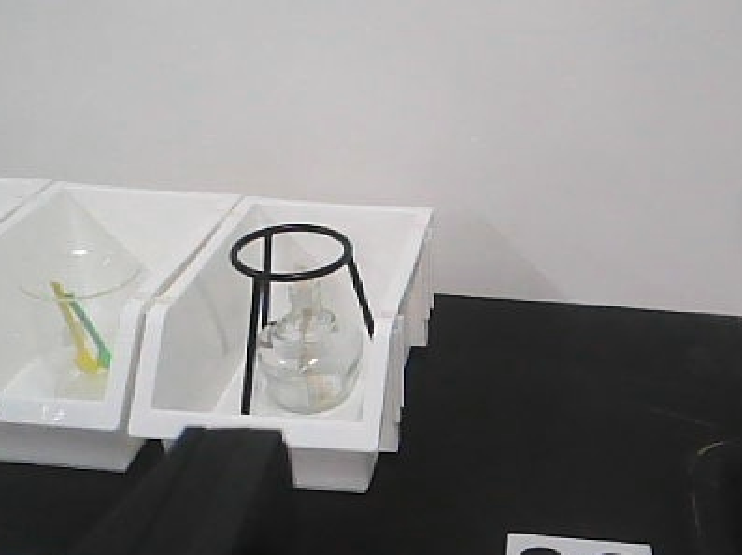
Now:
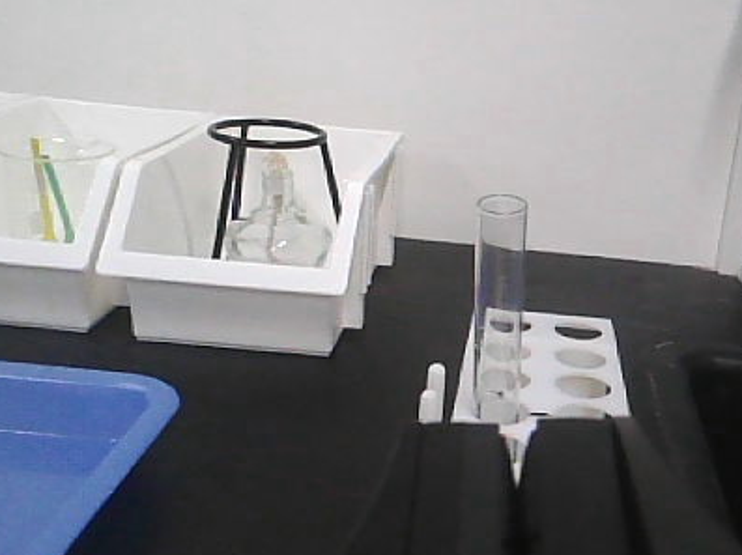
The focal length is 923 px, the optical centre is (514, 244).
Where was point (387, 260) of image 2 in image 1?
[422, 340]
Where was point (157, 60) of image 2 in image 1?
[175, 128]
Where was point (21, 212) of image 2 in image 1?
[51, 334]
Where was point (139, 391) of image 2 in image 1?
out of view
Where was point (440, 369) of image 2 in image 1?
out of view
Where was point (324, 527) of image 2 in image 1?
out of view
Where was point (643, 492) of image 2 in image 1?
on the gripper
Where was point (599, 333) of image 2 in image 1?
out of view
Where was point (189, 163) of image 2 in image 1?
[214, 275]
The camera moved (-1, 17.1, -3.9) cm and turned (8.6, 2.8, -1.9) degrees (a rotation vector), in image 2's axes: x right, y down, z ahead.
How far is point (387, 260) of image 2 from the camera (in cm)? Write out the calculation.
Same point in image 1: (422, 340)
Lens distortion: small
With the camera's turn undone = (422, 340) rotated by (-8.6, -2.8, 1.9) degrees = (367, 480)
Disparity in y = 480 - 260 = 220 px
Pixels from centre = 480 - 244 = 236 px
Depth = (focal length · move down - pixels from centre · move ahead) / disparity = (923 · 17.1 - 236 · (-3.9)) / 220 = (15783.3 - (-920.4)) / 220 = 16703.7 / 220 = 75.9 cm
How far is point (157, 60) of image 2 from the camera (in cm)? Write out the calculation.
Same point in image 1: (175, 128)
Lens distortion: small
With the camera's turn undone = (175, 128) rotated by (-8.6, -2.8, 1.9) degrees = (128, 254)
Disparity in y = 254 - 60 = 194 px
Pixels from centre = 254 - 244 = 10 px
Depth = (focal length · move down - pixels from centre · move ahead) / disparity = (923 · 17.1 - 10 · (-3.9)) / 194 = (15783.3 - (-39)) / 194 = 15822.3 / 194 = 81.6 cm
